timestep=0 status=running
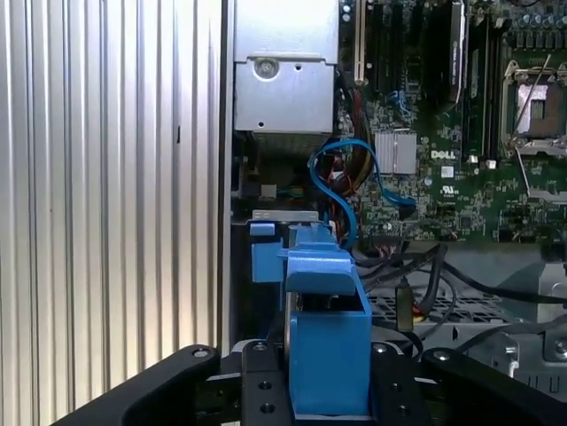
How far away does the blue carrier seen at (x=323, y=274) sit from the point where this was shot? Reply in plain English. The z-distance from the camera to the blue carrier seen at (x=323, y=274) is 105 millimeters.
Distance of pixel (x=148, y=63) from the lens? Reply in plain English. The distance from the camera to pixel (x=148, y=63) comes out to 382 millimeters.
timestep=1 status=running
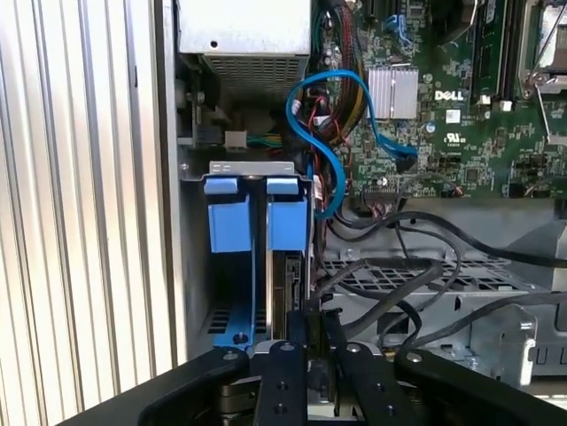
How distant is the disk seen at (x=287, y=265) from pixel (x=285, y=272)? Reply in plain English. The distance of pixel (x=285, y=272) from the disk seen at (x=287, y=265) is about 4 millimeters.
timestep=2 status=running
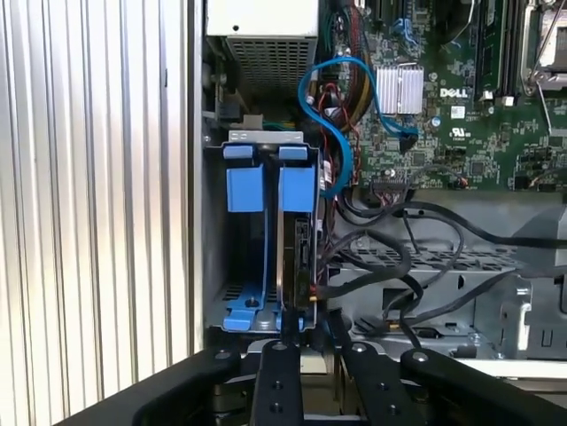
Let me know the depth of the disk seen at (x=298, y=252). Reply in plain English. Seen from the camera, the disk seen at (x=298, y=252) lies at a depth of 217 millimeters.
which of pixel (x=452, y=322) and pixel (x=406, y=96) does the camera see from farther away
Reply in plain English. Given pixel (x=452, y=322) and pixel (x=406, y=96), the farther one from the lens is pixel (x=406, y=96).
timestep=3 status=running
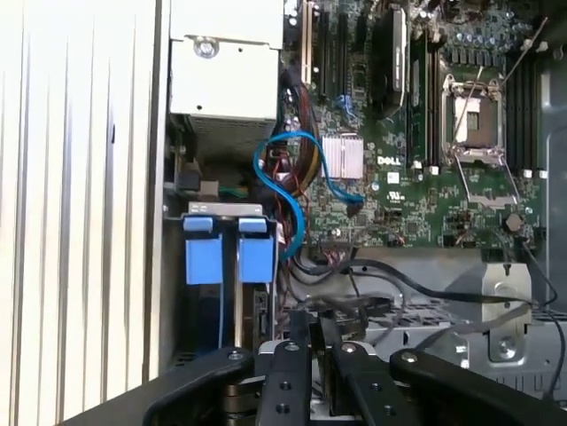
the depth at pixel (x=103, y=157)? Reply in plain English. The camera sees pixel (x=103, y=157) at a depth of 350 millimeters.
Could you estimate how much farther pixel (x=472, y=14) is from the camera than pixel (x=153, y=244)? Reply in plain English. The additional distance from the camera to pixel (x=472, y=14), beyond pixel (x=153, y=244), is 200 millimeters.
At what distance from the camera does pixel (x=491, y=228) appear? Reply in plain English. The distance from the camera to pixel (x=491, y=228) comes out to 395 millimeters.
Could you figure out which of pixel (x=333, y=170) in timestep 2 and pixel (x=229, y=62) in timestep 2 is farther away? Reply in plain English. Of pixel (x=333, y=170) in timestep 2 and pixel (x=229, y=62) in timestep 2, the one with the larger depth is pixel (x=333, y=170) in timestep 2.
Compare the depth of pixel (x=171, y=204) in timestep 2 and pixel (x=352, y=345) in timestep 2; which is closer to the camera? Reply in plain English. Measured from the camera, the closer of pixel (x=171, y=204) in timestep 2 and pixel (x=352, y=345) in timestep 2 is pixel (x=352, y=345) in timestep 2.
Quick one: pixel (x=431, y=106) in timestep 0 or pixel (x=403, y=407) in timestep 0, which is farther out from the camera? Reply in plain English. Of pixel (x=403, y=407) in timestep 0 and pixel (x=431, y=106) in timestep 0, the more distant from the viewpoint is pixel (x=431, y=106) in timestep 0.
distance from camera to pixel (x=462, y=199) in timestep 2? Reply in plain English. The depth of pixel (x=462, y=199) in timestep 2 is 357 millimeters.
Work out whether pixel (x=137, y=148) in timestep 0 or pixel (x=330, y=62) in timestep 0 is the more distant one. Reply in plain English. Given pixel (x=137, y=148) in timestep 0 and pixel (x=330, y=62) in timestep 0, the farther one from the lens is pixel (x=137, y=148) in timestep 0.
